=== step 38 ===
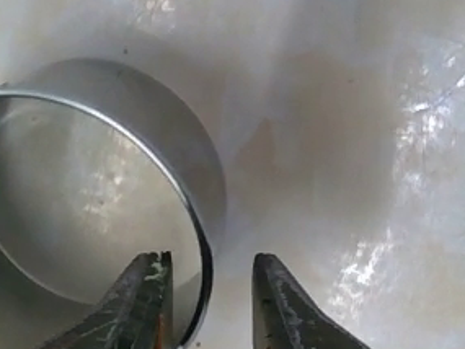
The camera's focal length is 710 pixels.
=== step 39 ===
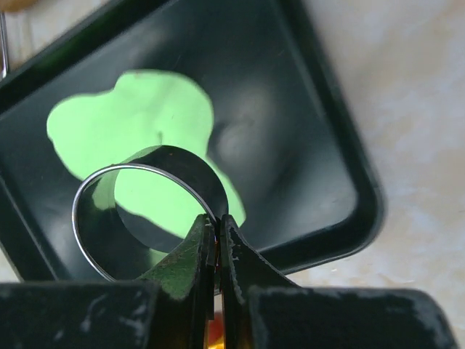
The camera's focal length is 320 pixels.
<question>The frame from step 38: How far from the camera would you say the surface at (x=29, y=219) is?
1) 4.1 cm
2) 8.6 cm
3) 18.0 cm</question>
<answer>3</answer>
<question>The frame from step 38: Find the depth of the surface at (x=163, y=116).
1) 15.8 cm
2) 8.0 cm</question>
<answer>1</answer>
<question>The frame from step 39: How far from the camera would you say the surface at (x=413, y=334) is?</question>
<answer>3.2 cm.</answer>
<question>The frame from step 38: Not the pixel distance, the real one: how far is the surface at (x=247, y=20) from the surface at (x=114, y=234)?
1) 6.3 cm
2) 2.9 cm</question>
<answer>1</answer>
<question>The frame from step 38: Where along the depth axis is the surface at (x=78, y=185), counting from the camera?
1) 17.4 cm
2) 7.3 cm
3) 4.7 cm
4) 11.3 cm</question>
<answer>1</answer>
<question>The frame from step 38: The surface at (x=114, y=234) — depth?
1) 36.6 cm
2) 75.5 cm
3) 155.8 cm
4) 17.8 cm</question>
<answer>4</answer>
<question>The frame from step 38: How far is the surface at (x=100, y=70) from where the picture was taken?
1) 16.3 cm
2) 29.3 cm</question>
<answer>1</answer>
